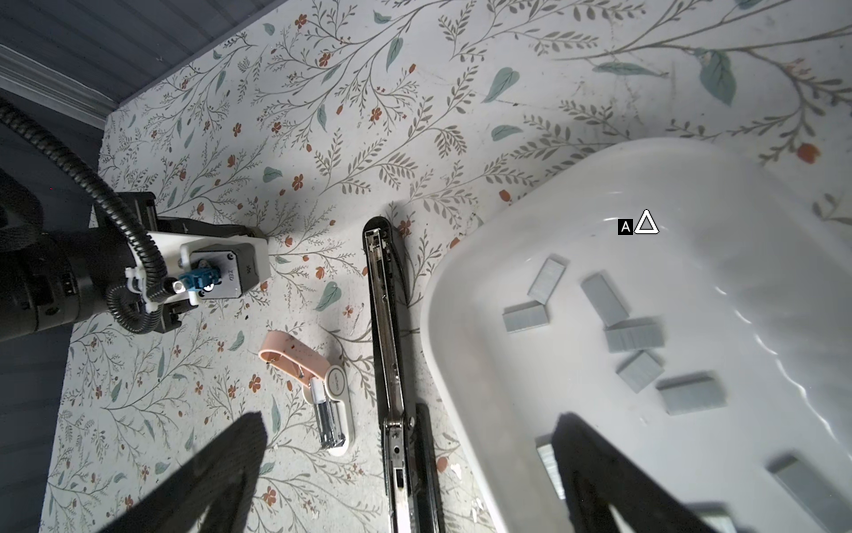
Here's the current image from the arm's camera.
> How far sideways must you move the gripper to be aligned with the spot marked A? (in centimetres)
Right by 14.2 centimeters.
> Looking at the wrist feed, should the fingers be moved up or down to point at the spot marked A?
Up.
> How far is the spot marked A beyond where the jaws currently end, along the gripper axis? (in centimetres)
10.5 centimeters.
